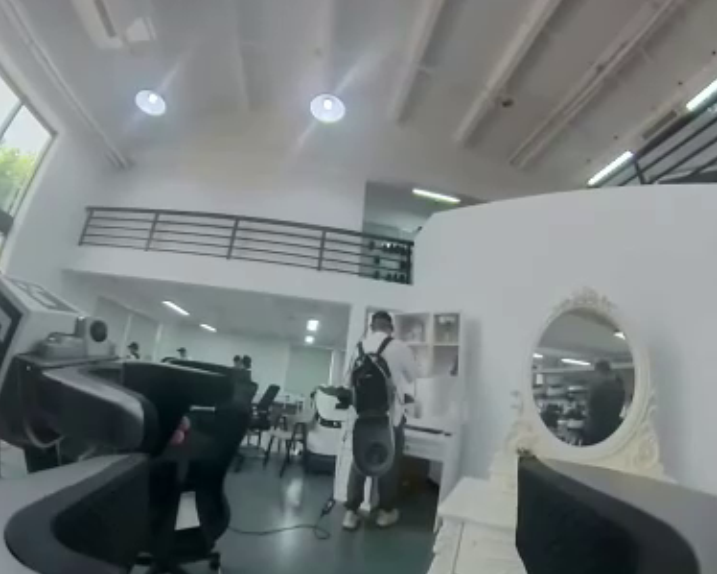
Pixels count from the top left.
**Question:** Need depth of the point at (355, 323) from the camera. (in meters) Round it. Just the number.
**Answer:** 4.4

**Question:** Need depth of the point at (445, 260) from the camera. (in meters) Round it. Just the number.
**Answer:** 3.7

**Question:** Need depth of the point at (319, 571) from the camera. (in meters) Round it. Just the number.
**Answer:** 1.2

